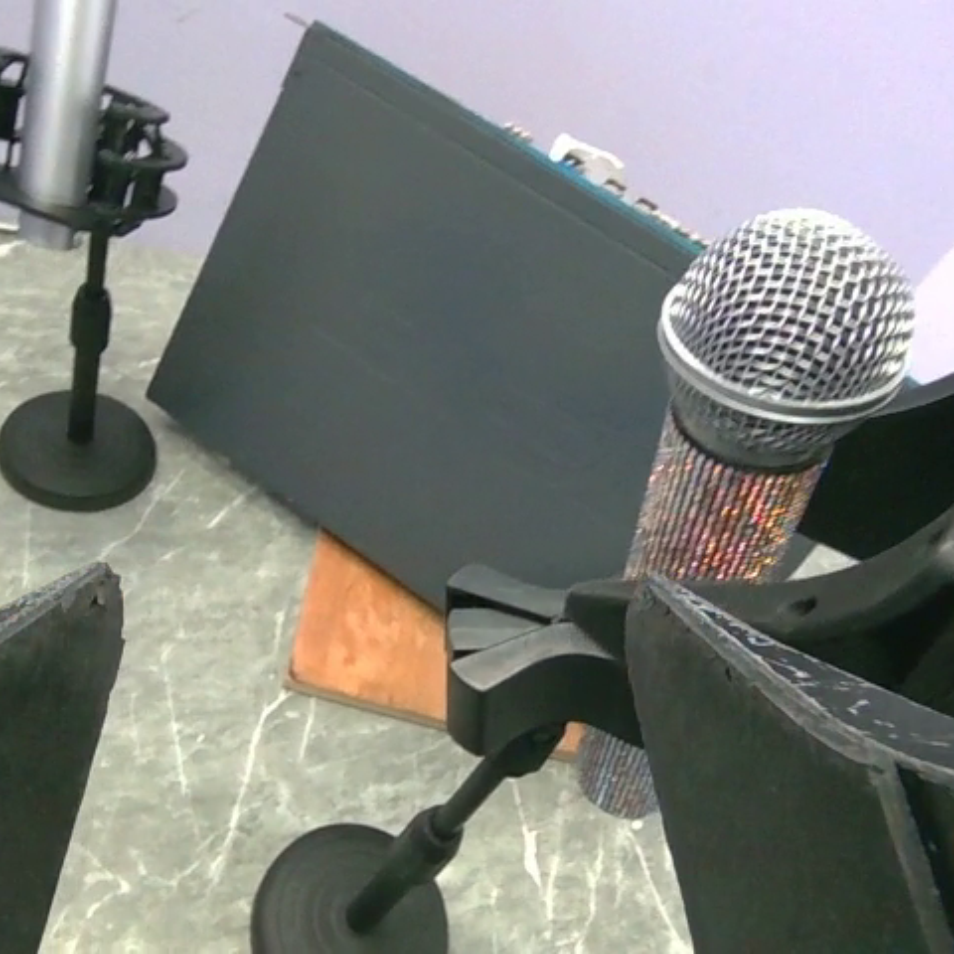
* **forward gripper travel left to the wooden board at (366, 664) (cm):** 18.8
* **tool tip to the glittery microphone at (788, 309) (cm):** 9.9
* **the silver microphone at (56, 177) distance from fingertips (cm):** 31.8
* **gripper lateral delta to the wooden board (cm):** left by 2.4
